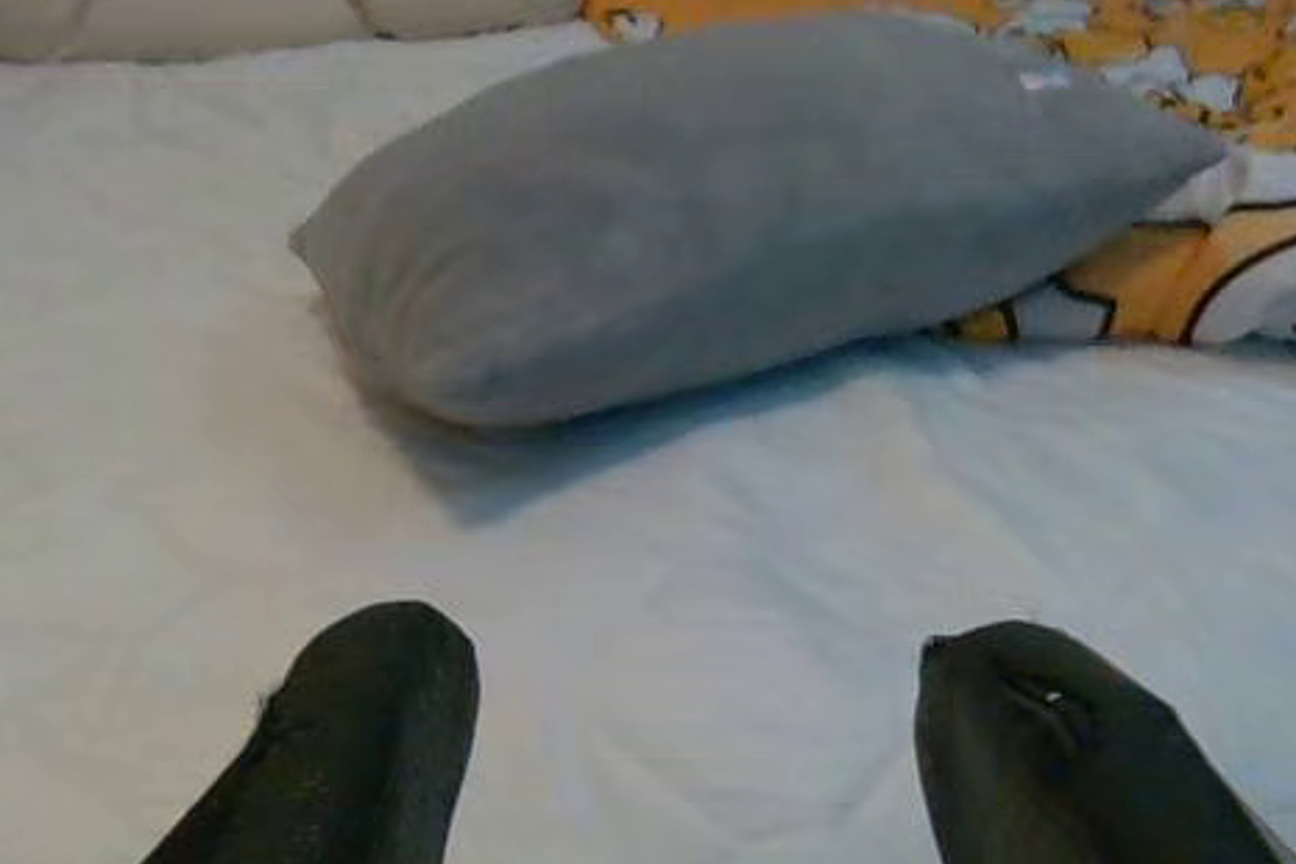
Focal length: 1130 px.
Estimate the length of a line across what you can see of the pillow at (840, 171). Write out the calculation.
Actual size: about 39.6 cm
Endpoints: (328, 298), (1135, 99)
Size in the image = sqrt((1135 - 328)^2 + (298 - 99)^2) = 831 px
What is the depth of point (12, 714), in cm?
39.3
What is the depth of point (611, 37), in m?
1.13
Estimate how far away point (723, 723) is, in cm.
38.9
